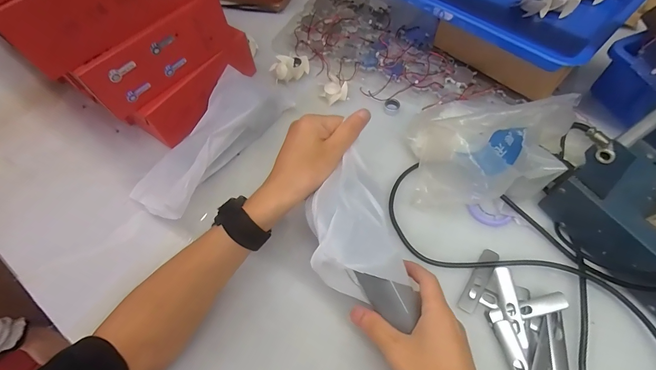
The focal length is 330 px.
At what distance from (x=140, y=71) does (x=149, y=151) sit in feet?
0.411

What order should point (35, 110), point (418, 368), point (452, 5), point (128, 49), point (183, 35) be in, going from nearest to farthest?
point (418, 368)
point (128, 49)
point (183, 35)
point (452, 5)
point (35, 110)

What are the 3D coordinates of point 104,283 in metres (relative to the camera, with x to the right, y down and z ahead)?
(-0.267, 0.117, 0.395)

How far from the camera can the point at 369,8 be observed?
576 mm

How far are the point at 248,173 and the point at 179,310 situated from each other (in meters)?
0.208

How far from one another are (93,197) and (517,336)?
522 mm

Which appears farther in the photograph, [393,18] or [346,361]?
[393,18]

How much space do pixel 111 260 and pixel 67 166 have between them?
15.4cm

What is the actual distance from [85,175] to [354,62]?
415mm

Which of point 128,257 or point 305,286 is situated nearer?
point 305,286

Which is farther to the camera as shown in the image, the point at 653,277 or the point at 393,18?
the point at 393,18

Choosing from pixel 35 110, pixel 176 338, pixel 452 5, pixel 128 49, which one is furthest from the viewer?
pixel 35 110

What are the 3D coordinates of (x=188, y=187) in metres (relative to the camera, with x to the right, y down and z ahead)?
(-0.156, 0.003, 0.370)

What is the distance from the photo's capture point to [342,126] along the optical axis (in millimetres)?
334

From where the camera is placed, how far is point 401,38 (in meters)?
0.535

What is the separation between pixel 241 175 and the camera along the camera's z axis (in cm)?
45.8

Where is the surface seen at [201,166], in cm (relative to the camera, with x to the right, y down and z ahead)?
(-14.7, -2.1, 38.2)

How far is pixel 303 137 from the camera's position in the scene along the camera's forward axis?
315mm

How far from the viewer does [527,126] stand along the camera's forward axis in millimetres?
351

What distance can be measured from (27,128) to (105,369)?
0.421 meters

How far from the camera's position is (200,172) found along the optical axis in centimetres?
38.1

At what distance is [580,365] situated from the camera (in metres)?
0.320

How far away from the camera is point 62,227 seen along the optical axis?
40.9cm
